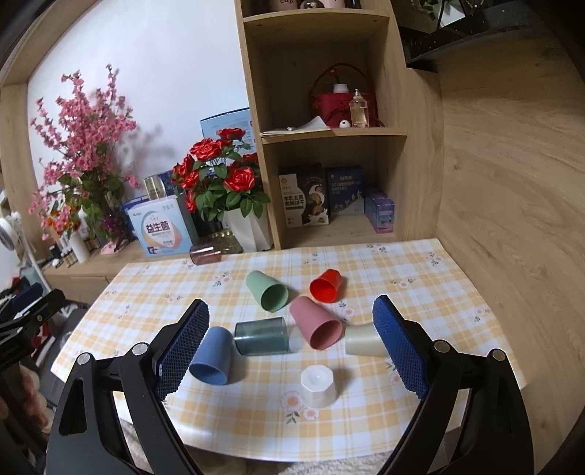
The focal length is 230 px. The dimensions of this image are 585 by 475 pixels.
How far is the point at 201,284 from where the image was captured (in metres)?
0.621

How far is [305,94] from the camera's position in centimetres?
73.3

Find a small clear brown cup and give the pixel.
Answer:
[205, 254]

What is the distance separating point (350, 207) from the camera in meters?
0.921

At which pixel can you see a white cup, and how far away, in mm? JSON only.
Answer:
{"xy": [318, 384], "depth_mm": 268}

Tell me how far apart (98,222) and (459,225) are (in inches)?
65.04

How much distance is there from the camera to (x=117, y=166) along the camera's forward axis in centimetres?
95.6

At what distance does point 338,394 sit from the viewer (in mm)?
303

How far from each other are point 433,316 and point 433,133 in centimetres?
49.5

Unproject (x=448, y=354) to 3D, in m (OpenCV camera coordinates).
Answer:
(0.060, 0.042, 0.061)

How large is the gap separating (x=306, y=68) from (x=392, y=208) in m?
0.627

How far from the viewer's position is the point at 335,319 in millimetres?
377

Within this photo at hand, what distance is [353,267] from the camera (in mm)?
597

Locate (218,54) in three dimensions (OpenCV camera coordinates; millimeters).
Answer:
(-301, -812, 686)

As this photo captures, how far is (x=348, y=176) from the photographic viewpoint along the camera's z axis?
0.857 m

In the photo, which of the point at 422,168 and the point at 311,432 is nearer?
the point at 311,432

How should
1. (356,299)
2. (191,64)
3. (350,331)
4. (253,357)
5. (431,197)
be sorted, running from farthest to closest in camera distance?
(191,64) > (431,197) > (356,299) > (253,357) > (350,331)

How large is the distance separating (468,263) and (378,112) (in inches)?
23.19

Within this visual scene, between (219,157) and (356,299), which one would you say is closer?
(356,299)

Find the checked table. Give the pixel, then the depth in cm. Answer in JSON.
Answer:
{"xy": [420, 277], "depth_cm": 51.1}
